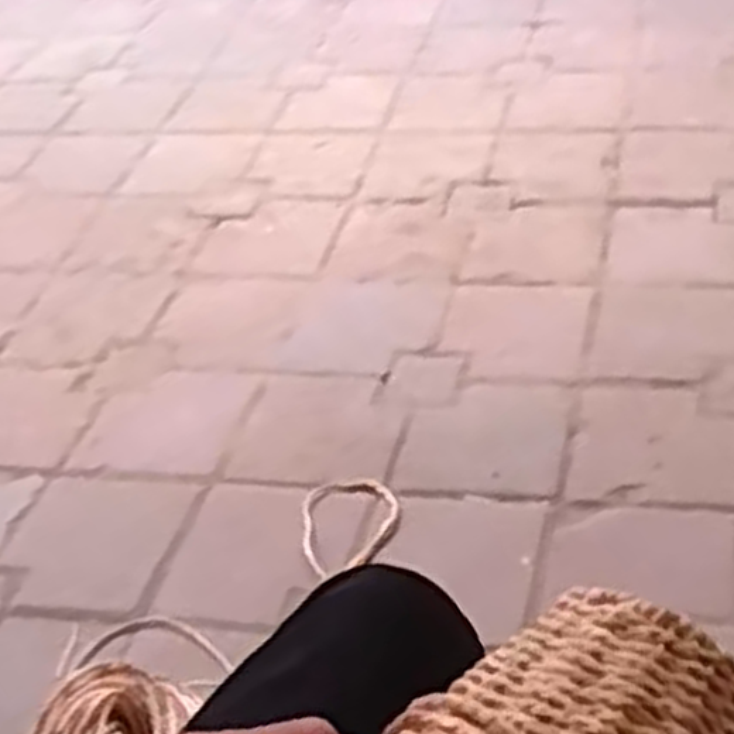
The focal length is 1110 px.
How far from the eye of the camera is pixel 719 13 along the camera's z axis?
2095 millimetres

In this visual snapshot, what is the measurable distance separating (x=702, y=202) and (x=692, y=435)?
1.710 feet

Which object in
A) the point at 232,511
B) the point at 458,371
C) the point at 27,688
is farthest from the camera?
the point at 458,371

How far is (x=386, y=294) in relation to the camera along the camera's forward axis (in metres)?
1.598

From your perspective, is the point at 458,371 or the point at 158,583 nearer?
the point at 158,583

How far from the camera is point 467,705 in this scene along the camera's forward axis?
438mm

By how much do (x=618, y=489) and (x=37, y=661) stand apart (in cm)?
63.7

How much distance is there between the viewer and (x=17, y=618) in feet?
4.085

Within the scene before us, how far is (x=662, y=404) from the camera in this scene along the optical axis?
131.0 cm

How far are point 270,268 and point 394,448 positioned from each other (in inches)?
18.22

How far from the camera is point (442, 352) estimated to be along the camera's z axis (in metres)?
1.468

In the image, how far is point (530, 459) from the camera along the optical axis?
4.165 feet

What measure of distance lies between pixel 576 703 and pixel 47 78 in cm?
220.9

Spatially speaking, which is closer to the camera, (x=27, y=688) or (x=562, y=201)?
(x=27, y=688)

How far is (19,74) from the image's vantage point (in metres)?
2.426

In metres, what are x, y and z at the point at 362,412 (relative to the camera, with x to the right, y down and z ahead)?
(-0.003, 0.059, 1.412)

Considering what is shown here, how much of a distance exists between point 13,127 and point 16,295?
0.576 meters

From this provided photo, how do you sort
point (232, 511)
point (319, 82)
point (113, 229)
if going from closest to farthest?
point (232, 511) → point (113, 229) → point (319, 82)

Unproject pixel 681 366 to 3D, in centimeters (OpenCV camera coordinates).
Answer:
(39.2, -0.2, 135.3)

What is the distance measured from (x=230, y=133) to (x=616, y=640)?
1.725 metres

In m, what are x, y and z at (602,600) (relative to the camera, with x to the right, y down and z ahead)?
(0.103, 0.102, 0.473)

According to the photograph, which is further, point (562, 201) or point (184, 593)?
point (562, 201)

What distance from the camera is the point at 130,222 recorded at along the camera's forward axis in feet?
6.156
